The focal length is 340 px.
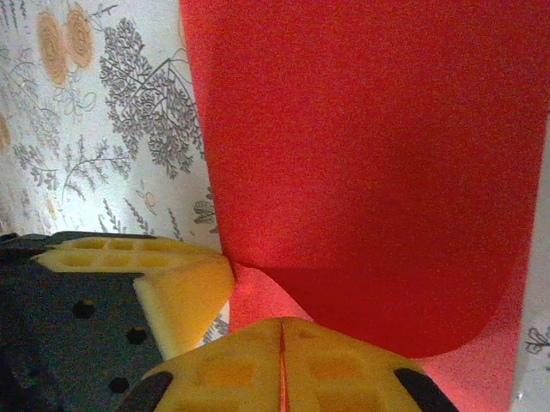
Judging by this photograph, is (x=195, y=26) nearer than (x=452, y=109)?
No

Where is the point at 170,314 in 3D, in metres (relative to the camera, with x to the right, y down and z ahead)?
(-0.034, 0.034, 0.105)

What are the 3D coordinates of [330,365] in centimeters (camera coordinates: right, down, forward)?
(1.1, 3.4, 7.1)

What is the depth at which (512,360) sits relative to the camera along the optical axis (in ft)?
0.243

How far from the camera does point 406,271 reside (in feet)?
0.277

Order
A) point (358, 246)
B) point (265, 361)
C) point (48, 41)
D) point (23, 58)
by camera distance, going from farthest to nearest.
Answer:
point (23, 58), point (48, 41), point (358, 246), point (265, 361)

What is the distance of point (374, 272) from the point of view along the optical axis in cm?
9.1

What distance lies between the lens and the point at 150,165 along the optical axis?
154 millimetres

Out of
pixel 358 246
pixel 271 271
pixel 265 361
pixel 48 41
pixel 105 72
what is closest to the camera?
pixel 265 361

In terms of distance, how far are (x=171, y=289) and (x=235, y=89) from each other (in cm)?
6.6

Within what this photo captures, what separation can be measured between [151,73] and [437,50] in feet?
0.360

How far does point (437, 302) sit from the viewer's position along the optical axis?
81mm

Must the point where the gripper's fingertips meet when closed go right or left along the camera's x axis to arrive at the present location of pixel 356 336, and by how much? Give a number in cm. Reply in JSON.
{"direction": "right", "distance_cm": 2.2}

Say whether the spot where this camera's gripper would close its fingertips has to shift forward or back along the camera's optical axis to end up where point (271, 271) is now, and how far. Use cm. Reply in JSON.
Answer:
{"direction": "forward", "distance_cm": 2.4}

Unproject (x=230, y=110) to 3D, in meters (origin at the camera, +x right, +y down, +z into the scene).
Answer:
(-0.015, -0.031, 0.109)

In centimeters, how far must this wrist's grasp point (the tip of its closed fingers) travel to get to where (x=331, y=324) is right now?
2.0

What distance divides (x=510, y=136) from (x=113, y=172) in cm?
18.0

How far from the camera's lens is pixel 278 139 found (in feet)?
0.329

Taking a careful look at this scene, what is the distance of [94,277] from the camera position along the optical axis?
0.096m

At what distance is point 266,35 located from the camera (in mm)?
92

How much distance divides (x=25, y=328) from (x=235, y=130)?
0.085 metres

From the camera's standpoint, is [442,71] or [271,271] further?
[271,271]

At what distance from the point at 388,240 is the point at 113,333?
0.276 feet

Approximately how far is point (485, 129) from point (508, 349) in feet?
0.161

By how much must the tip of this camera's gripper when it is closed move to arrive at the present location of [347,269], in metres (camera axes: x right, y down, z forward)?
(0.019, -0.017, 0.003)

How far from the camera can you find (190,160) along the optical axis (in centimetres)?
13.4

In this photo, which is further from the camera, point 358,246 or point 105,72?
point 105,72
